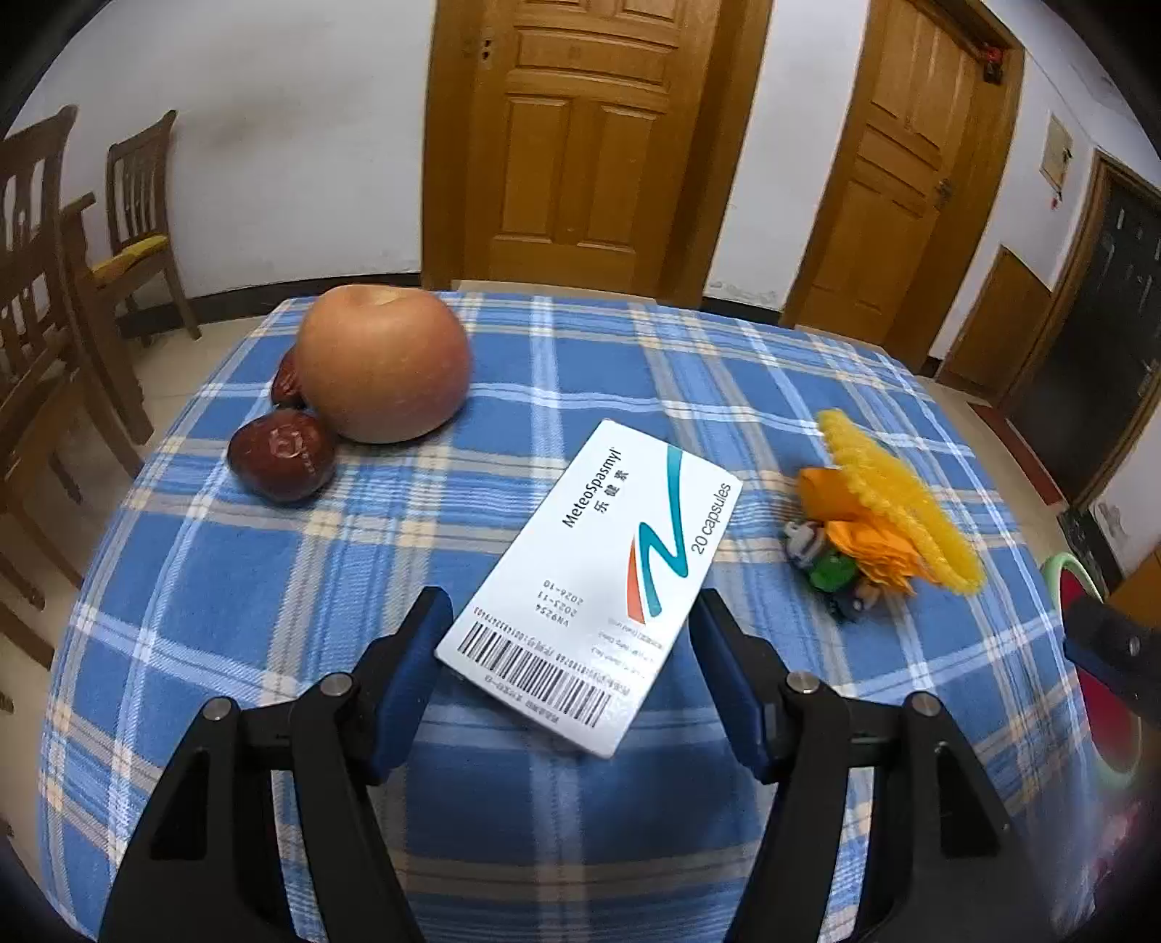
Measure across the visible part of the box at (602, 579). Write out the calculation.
Real span ≈ 4.7 cm
Edge pixels: (519, 532), (681, 625)
Span in pixels = sqrt((681 - 519)^2 + (625 - 532)^2) = 187 px
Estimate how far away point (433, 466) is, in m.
0.174
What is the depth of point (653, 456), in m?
0.131
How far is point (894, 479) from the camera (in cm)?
12.5
